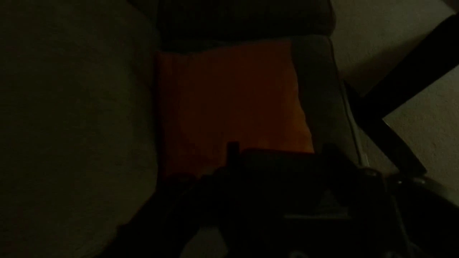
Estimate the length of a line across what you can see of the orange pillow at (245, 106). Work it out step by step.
Actual size ≈ 35.4 cm
Edge pixels: (158, 117), (299, 100)
Size in pixels = √((299 − 158)² + (117 − 100)²) = 142 px
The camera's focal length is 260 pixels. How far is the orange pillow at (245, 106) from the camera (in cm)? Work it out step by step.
Distance from the camera = focal length × actual size ÷ size in pixels = 260 × 35.4 ÷ 142 = 64.8 cm
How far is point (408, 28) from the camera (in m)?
1.30
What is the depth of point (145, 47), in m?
0.68
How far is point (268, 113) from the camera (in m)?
0.61
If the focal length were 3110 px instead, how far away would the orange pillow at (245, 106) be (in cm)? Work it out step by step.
Distance from the camera = focal length × actual size ÷ size in pixels = 3110 × 35.4 ÷ 142 = 775.3 cm
